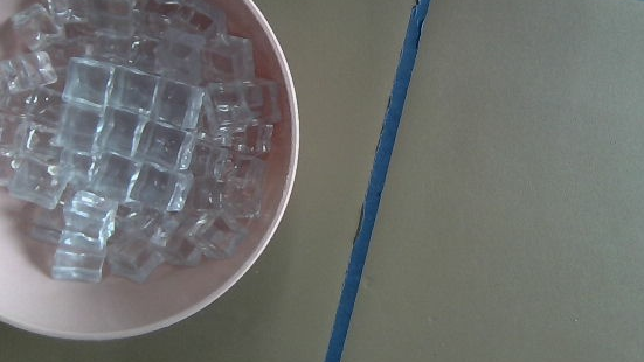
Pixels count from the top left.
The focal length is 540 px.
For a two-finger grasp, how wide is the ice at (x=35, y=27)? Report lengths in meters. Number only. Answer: 0.02
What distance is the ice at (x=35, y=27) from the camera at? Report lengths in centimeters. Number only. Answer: 30
